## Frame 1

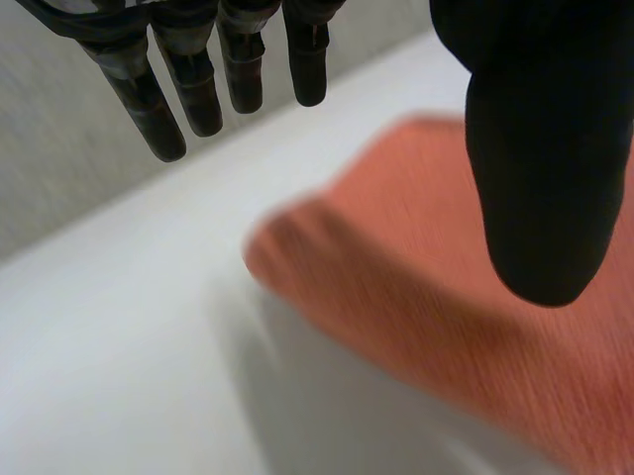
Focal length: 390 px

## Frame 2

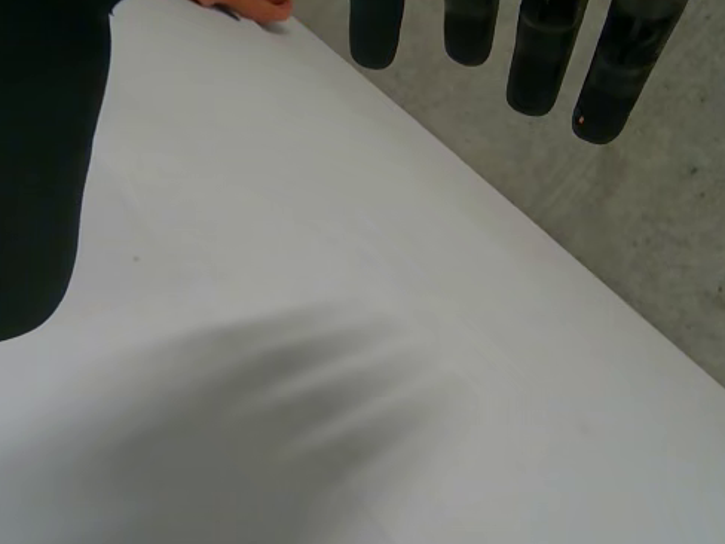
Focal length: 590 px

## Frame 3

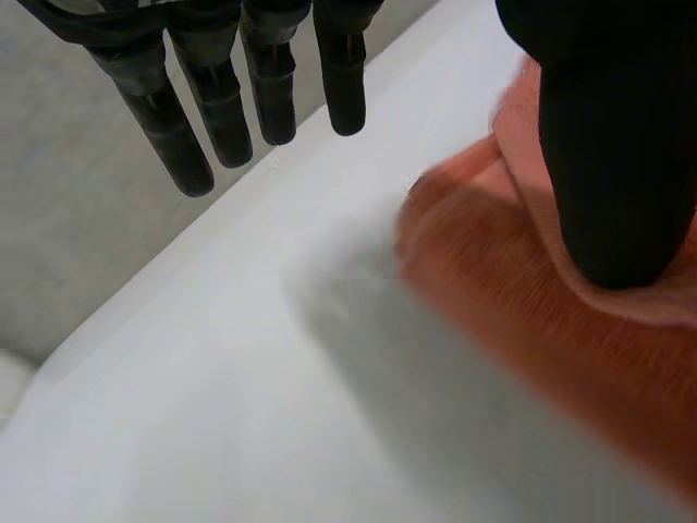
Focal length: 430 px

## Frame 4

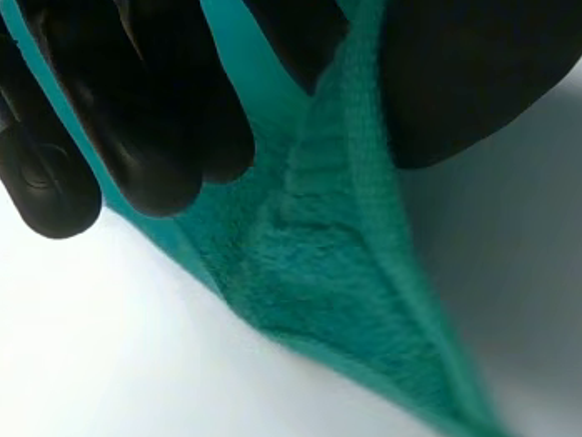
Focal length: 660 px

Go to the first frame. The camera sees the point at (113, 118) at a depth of 58.4 centimeters.
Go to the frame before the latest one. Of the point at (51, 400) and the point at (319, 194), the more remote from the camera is the point at (51, 400).
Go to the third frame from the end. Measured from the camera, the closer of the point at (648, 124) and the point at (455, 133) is the point at (648, 124).
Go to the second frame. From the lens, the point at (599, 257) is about 69.0 centimeters away.
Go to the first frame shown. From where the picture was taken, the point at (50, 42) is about 51.7 centimeters away.
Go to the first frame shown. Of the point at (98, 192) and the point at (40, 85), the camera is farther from the point at (98, 192).
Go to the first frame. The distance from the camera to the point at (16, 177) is 55.9 centimeters.
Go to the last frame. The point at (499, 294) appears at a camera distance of 17.6 centimeters.
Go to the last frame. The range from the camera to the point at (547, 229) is 17.4 centimeters.
